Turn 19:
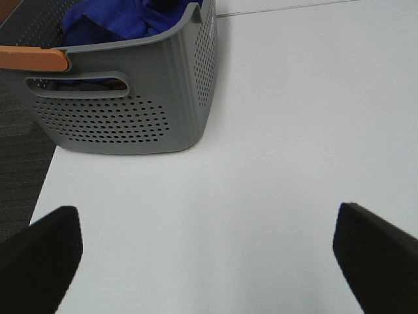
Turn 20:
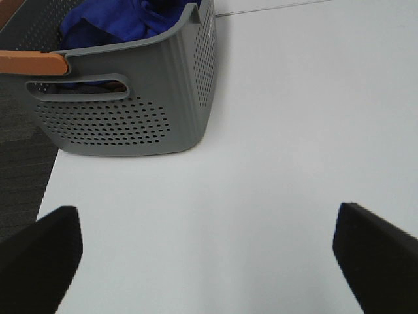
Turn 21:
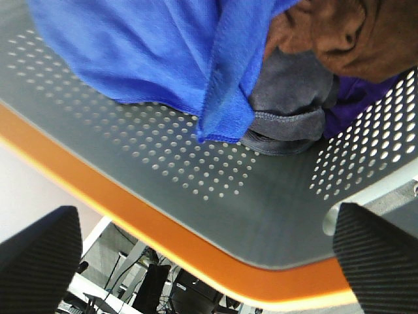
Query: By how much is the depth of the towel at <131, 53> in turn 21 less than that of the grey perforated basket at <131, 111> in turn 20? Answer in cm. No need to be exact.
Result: 10 cm
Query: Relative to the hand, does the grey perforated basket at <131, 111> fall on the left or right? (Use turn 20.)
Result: Left
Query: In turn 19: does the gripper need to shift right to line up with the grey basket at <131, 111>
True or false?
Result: False
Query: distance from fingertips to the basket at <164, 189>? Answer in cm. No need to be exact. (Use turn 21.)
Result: About 15 cm
